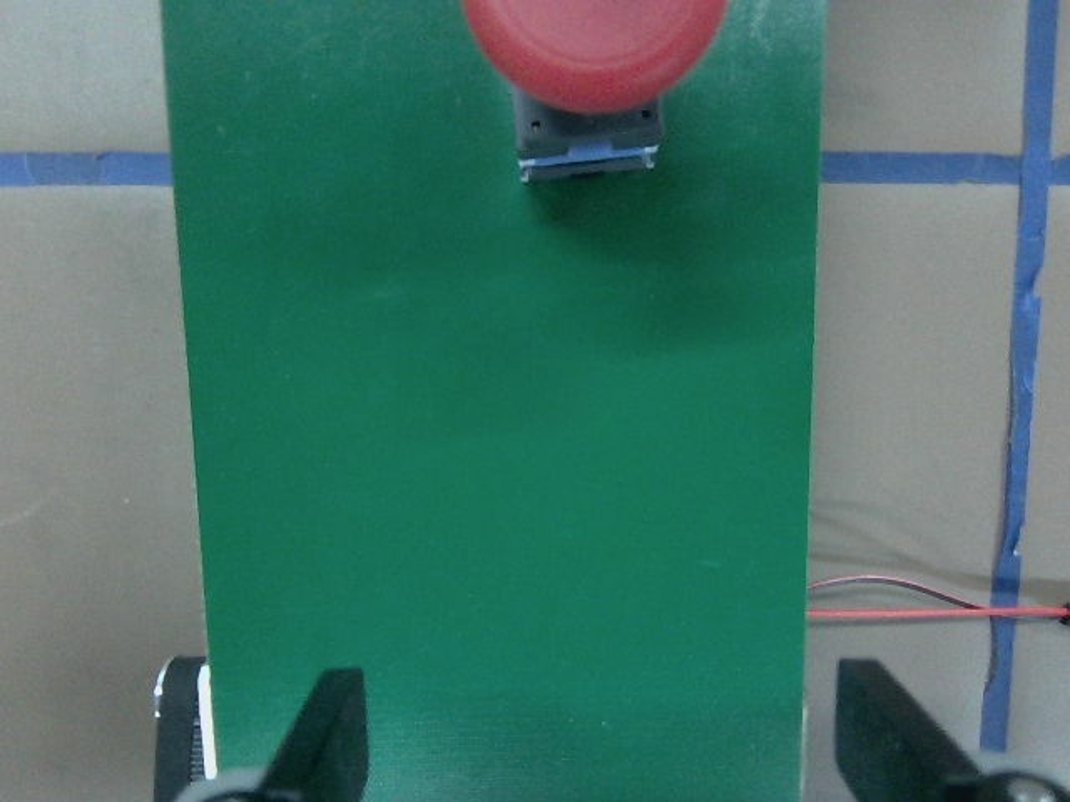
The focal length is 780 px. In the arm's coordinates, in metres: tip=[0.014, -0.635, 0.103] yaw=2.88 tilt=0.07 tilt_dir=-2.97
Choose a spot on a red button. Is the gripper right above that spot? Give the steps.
Red button: pixel (594, 50)
Where the gripper would land: (578, 621)
Error right in the image: about -0.003 m
Error up in the image: about 0.113 m
Image right, in the arm's axes = (cos(yaw), sin(yaw)) = (cos(2.88), sin(2.88)) = (-0.966, 0.259)
Image up, in the arm's axes = (-sin(yaw), cos(yaw)) = (-0.259, -0.966)
Move = error right * image right + error up * image up = -0.003 * (-0.966, 0.259) + 0.113 * (-0.259, -0.966) = (-0.026, -0.110) m
Goal = tip + move = (0.014, -0.635) + (-0.026, -0.110) = (-0.012, -0.745) m
Distance to move = sqrt((-0.026)^2 + (-0.110)^2) = 0.113 m
Lined up (within 0.02 m)? 0.113 >= 0.02, so no
